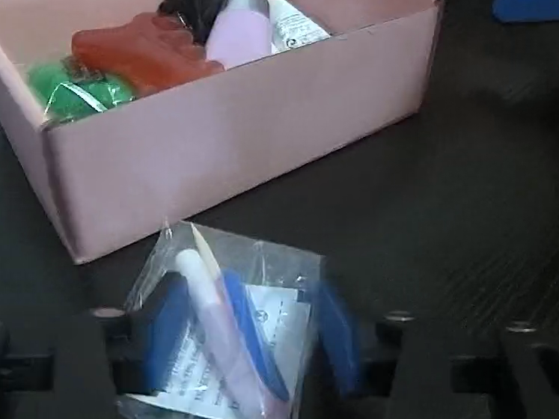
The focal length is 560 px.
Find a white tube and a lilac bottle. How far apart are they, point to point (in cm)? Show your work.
White tube: pixel (293, 22), depth: about 28.4 cm
Lilac bottle: pixel (239, 30), depth: about 26.2 cm
Offset across the image: about 2.9 cm
Depth offset = 28.4 - 26.2 = 2.2 cm
Distance = sqrt(offset across the image^2 + depth offset^2) = sqrt(2.9^2 + 2.2^2) = 3.6 cm
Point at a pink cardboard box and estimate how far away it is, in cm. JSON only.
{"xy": [237, 126], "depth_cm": 19.0}
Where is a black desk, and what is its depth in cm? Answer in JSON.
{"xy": [514, 208], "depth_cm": 20.7}
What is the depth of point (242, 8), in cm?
26.9
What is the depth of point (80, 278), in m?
0.180
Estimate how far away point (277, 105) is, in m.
0.197
